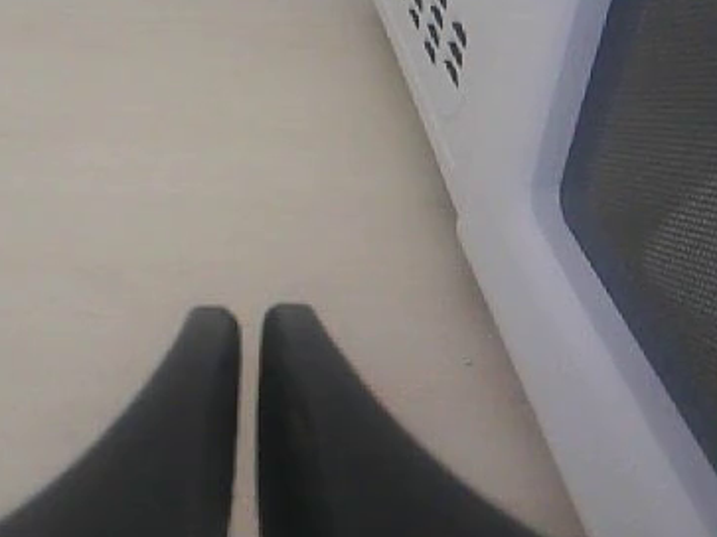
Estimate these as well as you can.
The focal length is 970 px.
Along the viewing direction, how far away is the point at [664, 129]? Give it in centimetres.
27.7 cm.
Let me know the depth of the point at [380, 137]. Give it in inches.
The depth is 20.2 in.
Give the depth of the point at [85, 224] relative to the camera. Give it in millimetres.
I'd say 427 mm.
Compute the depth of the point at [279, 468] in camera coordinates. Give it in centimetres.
I'd estimate 9.4 cm.
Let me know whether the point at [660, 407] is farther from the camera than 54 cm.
Nope
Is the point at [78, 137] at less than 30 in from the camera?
Yep
